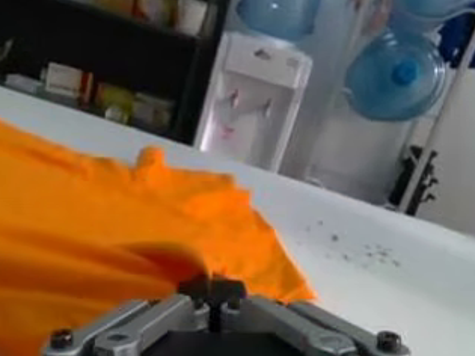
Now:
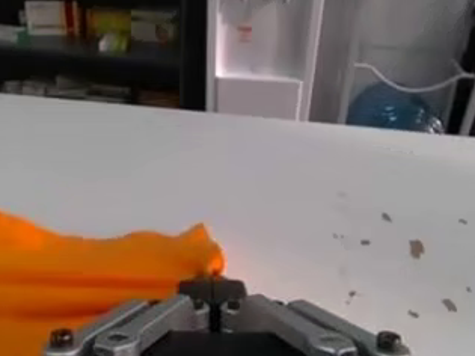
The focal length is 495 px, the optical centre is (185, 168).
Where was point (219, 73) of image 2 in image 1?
hidden
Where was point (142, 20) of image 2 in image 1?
[144, 102]
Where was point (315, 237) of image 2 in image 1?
[283, 221]
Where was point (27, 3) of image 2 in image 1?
[51, 64]
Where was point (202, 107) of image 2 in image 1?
hidden
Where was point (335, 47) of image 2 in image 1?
[293, 163]
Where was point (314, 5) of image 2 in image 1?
[285, 124]
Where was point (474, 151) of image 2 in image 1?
[372, 211]
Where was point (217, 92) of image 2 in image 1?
hidden
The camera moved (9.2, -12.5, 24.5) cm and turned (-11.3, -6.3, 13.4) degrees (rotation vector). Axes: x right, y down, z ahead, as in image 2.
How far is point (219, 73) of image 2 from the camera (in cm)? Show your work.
Same point in image 1: hidden, so can't triangulate
Depth by eye ≈ 140.6 cm
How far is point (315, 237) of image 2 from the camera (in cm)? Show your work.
Same point in image 1: (283, 221)
Lens distortion: small
Corrected for the turn = (283, 221) rotated by (11.3, 6.3, -13.4) degrees = (340, 92)
Disparity in y = 92 - 237 = -145 px
Pixels from centre = 92 - 168 = -76 px
Depth = (focal length × move down - pixels from centre × move ahead) / disparity = (495 × (-12.5) - (-76) × 24.5) / (-145) = (-6187.5 - (-1862)) / (-145) = -4325.5 / (-145) = 29.8 cm
